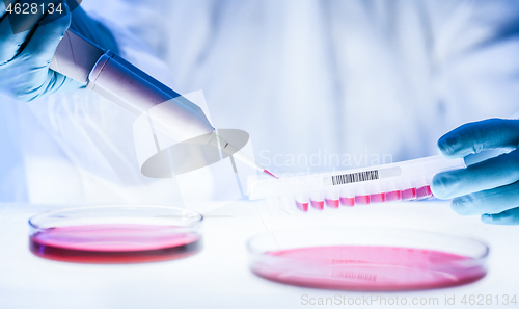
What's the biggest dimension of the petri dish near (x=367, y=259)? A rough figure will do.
10 cm.
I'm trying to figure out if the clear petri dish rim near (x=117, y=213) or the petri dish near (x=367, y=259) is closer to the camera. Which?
The petri dish.
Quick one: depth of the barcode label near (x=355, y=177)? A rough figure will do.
23 cm.
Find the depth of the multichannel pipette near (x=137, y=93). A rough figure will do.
23 cm.
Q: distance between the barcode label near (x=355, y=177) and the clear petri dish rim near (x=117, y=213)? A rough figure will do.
13 cm.
